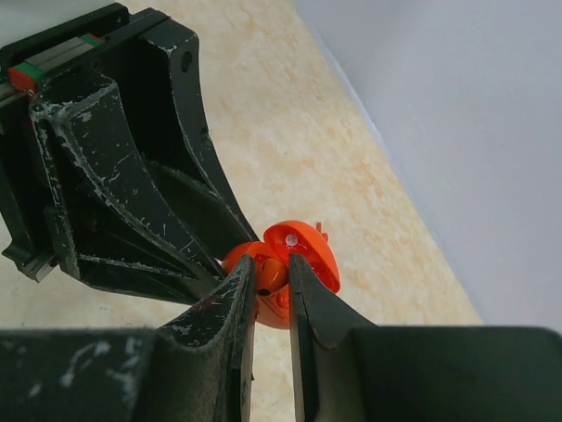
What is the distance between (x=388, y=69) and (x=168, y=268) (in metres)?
0.656

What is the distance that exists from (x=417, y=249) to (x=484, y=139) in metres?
0.222

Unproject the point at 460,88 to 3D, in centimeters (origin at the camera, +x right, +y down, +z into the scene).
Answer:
(30.5, -20.8, 60.9)

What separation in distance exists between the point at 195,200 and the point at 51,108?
0.254 ft

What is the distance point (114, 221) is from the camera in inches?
5.63

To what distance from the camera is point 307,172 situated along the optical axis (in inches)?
22.59

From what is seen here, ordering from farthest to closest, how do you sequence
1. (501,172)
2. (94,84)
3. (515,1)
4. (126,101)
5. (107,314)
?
(501,172) → (515,1) → (107,314) → (126,101) → (94,84)

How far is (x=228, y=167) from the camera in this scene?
48.5cm

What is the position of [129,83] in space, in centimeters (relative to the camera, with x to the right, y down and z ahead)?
(-5.4, -4.5, 12.8)

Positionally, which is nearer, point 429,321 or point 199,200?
point 199,200

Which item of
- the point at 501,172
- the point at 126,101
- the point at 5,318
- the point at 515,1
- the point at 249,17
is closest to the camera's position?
the point at 126,101

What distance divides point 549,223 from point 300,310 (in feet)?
2.144

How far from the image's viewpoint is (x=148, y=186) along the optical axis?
127mm

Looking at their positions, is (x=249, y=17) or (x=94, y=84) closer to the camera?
(x=94, y=84)

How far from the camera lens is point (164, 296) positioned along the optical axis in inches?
6.55

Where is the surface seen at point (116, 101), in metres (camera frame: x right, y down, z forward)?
(-0.048, -0.032, 0.105)

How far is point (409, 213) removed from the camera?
2.286 feet

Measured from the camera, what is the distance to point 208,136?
0.155 m

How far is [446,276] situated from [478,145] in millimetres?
250

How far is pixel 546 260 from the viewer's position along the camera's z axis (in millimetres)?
600

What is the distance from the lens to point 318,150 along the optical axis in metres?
0.610

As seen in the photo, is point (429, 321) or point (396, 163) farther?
point (396, 163)

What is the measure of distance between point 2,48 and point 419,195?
0.714 meters
